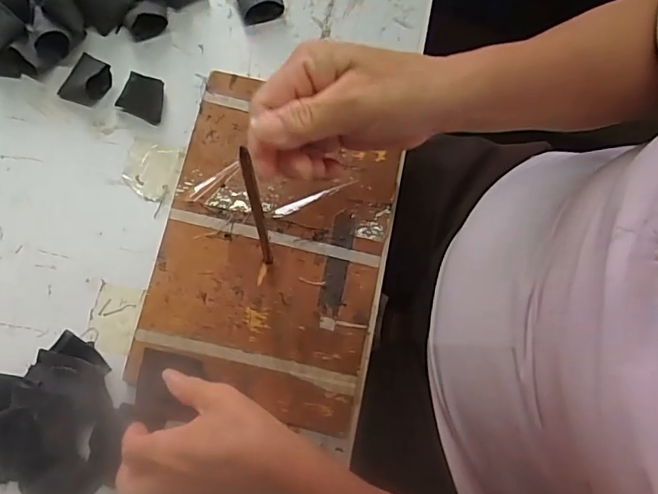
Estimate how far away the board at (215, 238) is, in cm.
40.8
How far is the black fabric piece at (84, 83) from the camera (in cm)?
43.6
